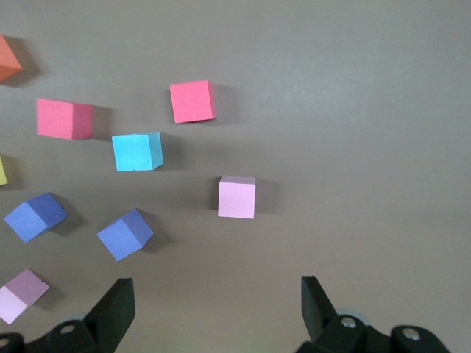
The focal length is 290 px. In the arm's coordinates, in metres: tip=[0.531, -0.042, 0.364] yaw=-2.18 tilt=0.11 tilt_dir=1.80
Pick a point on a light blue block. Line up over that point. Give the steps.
Light blue block: pixel (137, 151)
Going straight down, the gripper lands at: (244, 170)
Gap right in the picture ≈ -0.173 m
Gap up in the picture ≈ 0.043 m
Picture right, in the arm's axes = (cos(yaw), sin(yaw)) = (cos(-2.18), sin(-2.18)) = (-0.572, -0.820)
Picture up, in the arm's axes = (-sin(yaw), cos(yaw)) = (0.820, -0.572)
Move = gap right · picture right + gap up · picture up = -0.173 · (-0.572, -0.820) + 0.043 · (0.820, -0.572) = (0.134, 0.117) m
Target = tip + move = (0.531, -0.042) + (0.134, 0.117) = (0.665, 0.075) m
Distance to move = √(0.134² + 0.117²) = 0.178 m
Lined up before the move (within 0.02 m)? 0.178 ≥ 0.02, so no
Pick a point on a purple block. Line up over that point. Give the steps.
Purple block: pixel (236, 189)
Going straight down, the gripper lands at: (244, 170)
Gap right in the picture ≈ -0.012 m
Gap up in the picture ≈ -0.020 m
Picture right, in the arm's axes = (cos(yaw), sin(yaw)) = (cos(-2.18), sin(-2.18)) = (-0.572, -0.820)
Picture up, in the arm's axes = (-sin(yaw), cos(yaw)) = (0.820, -0.572)
Move = gap right · picture right + gap up · picture up = -0.012 · (-0.572, -0.820) + (-0.020) · (0.820, -0.572) = (-0.010, 0.021) m
Target = tip + move = (0.531, -0.042) + (-0.010, 0.021) = (0.521, -0.021) m
Distance to move = √((-0.010)² + 0.021²) = 0.023 m
Lined up before the move (within 0.02 m)? 0.023 ≥ 0.02, so no
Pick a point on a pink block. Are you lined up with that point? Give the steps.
Pink block: pixel (193, 103)
Going straight down, the gripper lands at: (244, 170)
Gap right in the picture ≈ -0.076 m
Gap up in the picture ≈ 0.118 m
Picture right, in the arm's axes = (cos(yaw), sin(yaw)) = (cos(-2.18), sin(-2.18)) = (-0.572, -0.820)
Picture up, in the arm's axes = (-sin(yaw), cos(yaw)) = (0.820, -0.572)
Move = gap right · picture right + gap up · picture up = -0.076 · (-0.572, -0.820) + 0.118 · (0.820, -0.572) = (0.140, -0.005) m
Target = tip + move = (0.531, -0.042) + (0.140, -0.005) = (0.671, -0.047) m
Distance to move = √(0.140² + (-0.005)²) = 0.140 m
Lined up (within 0.02 m)? 0.140 ≥ 0.02, so no
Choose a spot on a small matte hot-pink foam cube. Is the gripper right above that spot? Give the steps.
Small matte hot-pink foam cube: pixel (68, 120)
Going straight down, the gripper lands at: (244, 170)
Gap right in the picture ≈ -0.286 m
Gap up in the picture ≈ 0.093 m
Picture right, in the arm's axes = (cos(yaw), sin(yaw)) = (cos(-2.18), sin(-2.18)) = (-0.572, -0.820)
Picture up, in the arm's axes = (-sin(yaw), cos(yaw)) = (0.820, -0.572)
Move = gap right · picture right + gap up · picture up = -0.286 · (-0.572, -0.820) + 0.093 · (0.820, -0.572) = (0.240, 0.181) m
Target = tip + move = (0.531, -0.042) + (0.240, 0.181) = (0.771, 0.139) m
Distance to move = √(0.240² + 0.181²) = 0.301 m
Lined up (within 0.02 m)? 0.301 ≥ 0.02, so no
